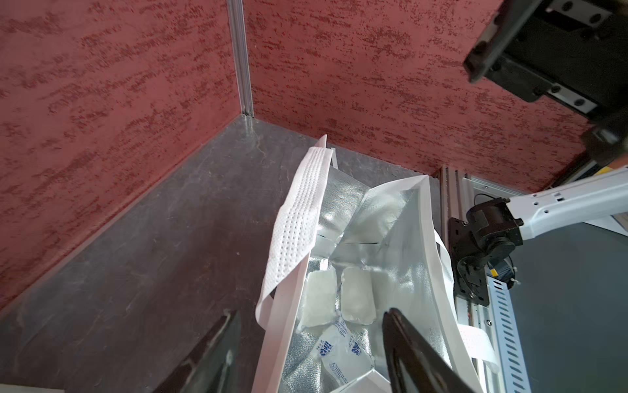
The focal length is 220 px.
### What depth does the camera see the ice pack at in centimeters?
Around 40.4 cm

### Would you mind estimating how wide the ice pack is in centimeters?
Around 6.0 cm

